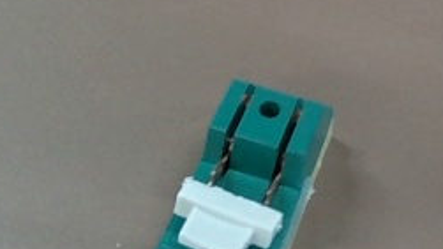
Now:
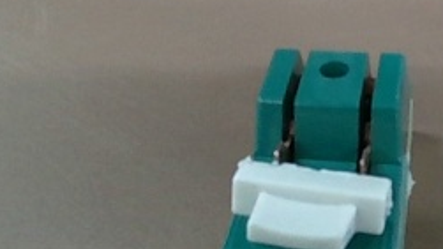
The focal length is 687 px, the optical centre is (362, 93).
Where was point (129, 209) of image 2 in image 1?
[111, 160]
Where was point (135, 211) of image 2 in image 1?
[115, 162]
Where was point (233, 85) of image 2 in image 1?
[207, 62]
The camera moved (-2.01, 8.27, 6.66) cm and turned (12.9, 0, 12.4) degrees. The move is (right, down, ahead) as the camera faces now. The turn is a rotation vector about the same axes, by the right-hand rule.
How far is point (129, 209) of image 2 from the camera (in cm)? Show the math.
Match in image 1: (111, 160)
Lens distortion: small
Corrected for the turn = (111, 160) rotated by (-12.9, 0, -12.4) degrees = (135, 378)
Disparity in y = 378 - 209 = 169 px
Pixels from centre = 378 - 93 = 285 px
Depth = (focal length · move down - pixels from centre · move ahead) / disparity = (687 · 8.27 - 285 · 6.66) / 169 = (5681.49 - 1898.1) / 169 = 3783.39 / 169 = 22.4 cm
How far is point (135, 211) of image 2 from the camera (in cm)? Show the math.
Match in image 1: (115, 162)
Lens distortion: small
Corrected for the turn = (115, 162) rotated by (-12.9, 0, -12.4) degrees = (140, 379)
Disparity in y = 379 - 211 = 168 px
Pixels from centre = 379 - 93 = 286 px
Depth = (focal length · move down - pixels from centre · move ahead) / disparity = (687 · 8.27 - 286 · 6.66) / 168 = (5681.49 - 1904.76) / 168 = 3776.73 / 168 = 22.5 cm
